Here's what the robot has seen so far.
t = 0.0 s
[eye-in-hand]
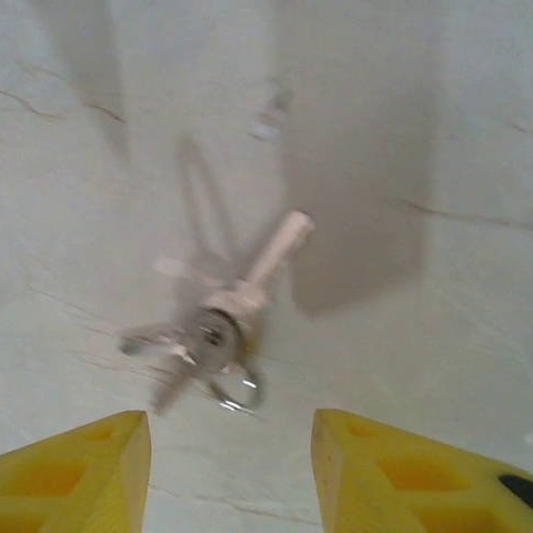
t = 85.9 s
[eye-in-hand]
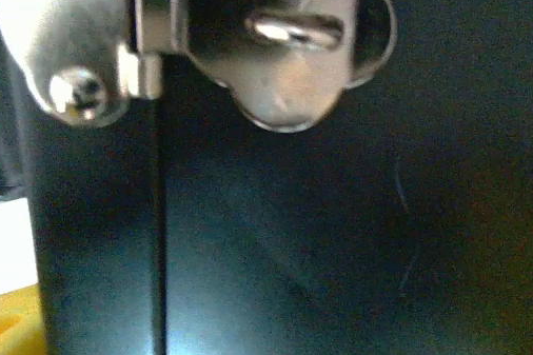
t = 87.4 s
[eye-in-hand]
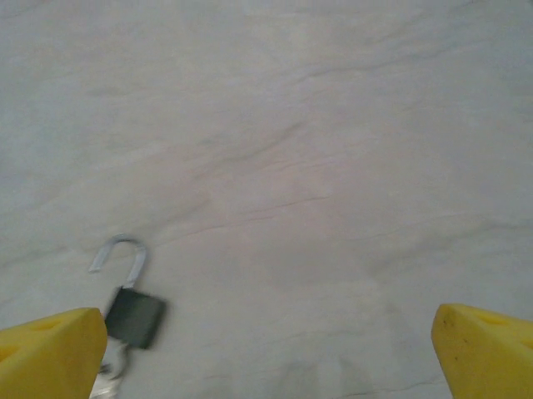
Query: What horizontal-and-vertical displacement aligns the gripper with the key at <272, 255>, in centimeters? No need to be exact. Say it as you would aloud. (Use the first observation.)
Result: one centimetre right, three centimetres up
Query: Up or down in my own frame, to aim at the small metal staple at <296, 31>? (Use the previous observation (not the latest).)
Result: up
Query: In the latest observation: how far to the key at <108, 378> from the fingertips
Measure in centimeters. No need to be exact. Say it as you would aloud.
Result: fourteen centimetres
